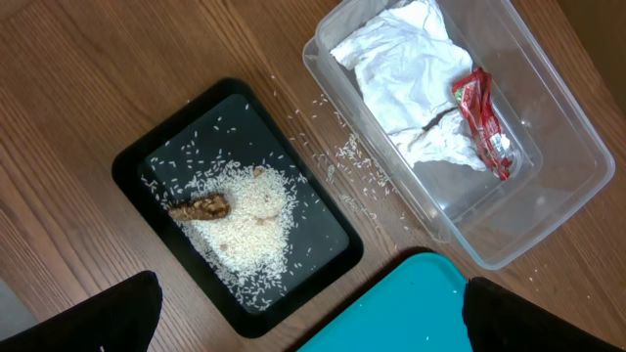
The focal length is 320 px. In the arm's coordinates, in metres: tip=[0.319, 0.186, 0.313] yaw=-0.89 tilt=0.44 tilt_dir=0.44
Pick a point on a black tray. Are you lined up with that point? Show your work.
Black tray: at (248, 140)
Going straight down, the gripper lands at: (287, 196)
Gap right in the image ≈ -0.049 m
Gap up in the image ≈ 0.070 m
Image right, in the arm's axes = (cos(yaw), sin(yaw)) = (cos(-0.89), sin(-0.89)) = (0.629, -0.777)
Image up, in the arm's axes = (-sin(yaw), cos(yaw)) = (0.777, 0.629)
Move = gap right * image right + gap up * image up = -0.049 * (0.629, -0.777) + 0.070 * (0.777, 0.629) = (0.024, 0.082) m
New position = tip + move = (0.319, 0.186) + (0.024, 0.082) = (0.343, 0.268) m
Length of the move = sqrt(0.024^2 + 0.082^2) = 0.085 m
Lined up (within 0.02 m)? 0.085 >= 0.02, so no
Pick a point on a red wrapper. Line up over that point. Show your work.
Red wrapper: at (472, 88)
Going straight down, the gripper lands at: (287, 196)
Gap right in the image ≈ 0.221 m
Gap up in the image ≈ 0.134 m
Image right, in the arm's axes = (cos(yaw), sin(yaw)) = (cos(-0.89), sin(-0.89)) = (0.629, -0.777)
Image up, in the arm's axes = (-sin(yaw), cos(yaw)) = (0.777, 0.629)
Move = gap right * image right + gap up * image up = 0.221 * (0.629, -0.777) + 0.134 * (0.777, 0.629) = (0.243, -0.087) m
New position = tip + move = (0.319, 0.186) + (0.243, -0.087) = (0.562, 0.099) m
Length of the move = sqrt(0.243^2 + (-0.087)^2) = 0.258 m
Already lined up (within 0.02 m)? 0.258 >= 0.02, so no
